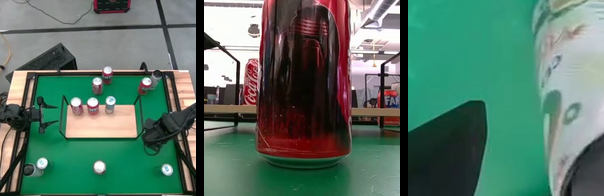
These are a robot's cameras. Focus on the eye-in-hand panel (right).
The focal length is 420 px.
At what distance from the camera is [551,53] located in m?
0.172

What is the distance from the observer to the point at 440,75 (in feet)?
0.924

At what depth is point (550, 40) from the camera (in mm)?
185

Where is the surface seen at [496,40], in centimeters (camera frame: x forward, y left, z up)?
(27.0, 0.5, 3.7)

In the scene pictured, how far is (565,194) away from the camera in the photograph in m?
0.120

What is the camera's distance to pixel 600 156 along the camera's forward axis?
0.114 meters

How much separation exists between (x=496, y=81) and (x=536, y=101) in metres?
0.031

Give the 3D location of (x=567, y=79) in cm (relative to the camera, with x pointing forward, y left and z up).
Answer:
(14.2, -2.1, 0.6)

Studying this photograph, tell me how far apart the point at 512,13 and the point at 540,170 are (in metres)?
0.124

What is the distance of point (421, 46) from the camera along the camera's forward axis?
0.891ft

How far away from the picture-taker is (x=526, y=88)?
287mm

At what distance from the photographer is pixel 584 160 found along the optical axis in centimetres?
11.4

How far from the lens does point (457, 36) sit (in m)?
0.268

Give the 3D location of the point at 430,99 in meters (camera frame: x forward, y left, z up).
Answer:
(0.291, 0.048, 0.000)

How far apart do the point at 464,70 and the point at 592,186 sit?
17.4 centimetres
